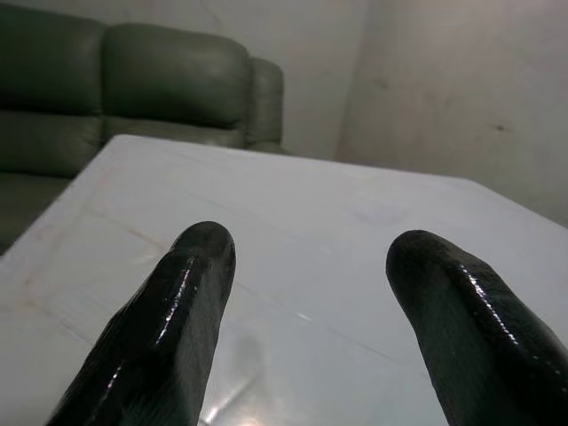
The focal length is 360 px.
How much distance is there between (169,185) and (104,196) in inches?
3.56

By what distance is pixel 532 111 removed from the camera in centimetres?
82.8

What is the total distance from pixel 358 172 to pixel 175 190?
0.49 metres

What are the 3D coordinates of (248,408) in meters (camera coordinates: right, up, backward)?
(-0.022, -0.113, -0.202)

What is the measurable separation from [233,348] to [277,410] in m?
0.05

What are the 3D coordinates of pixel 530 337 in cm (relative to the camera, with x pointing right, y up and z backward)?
(4.0, -2.1, -5.9)

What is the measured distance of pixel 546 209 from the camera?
804 millimetres

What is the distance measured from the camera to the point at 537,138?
819 millimetres

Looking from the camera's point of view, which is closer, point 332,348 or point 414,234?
point 414,234

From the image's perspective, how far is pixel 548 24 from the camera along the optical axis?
2.657 ft

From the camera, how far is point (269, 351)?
0.24 meters

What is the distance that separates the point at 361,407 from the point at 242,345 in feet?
0.28

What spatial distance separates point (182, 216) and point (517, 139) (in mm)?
823

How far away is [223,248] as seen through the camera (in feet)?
0.30

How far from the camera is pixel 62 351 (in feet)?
0.70

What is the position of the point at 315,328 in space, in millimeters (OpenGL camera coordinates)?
(22, -91, -275)

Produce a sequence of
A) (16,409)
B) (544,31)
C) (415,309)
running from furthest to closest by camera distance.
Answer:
(544,31) → (16,409) → (415,309)

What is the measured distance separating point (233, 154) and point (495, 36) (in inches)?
28.65

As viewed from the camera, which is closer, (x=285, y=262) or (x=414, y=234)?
(x=414, y=234)

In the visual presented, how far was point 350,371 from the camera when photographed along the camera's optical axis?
0.24 meters

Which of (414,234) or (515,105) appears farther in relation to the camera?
(515,105)

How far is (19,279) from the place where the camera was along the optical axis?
0.26 metres

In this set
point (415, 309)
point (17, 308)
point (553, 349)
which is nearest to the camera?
point (553, 349)
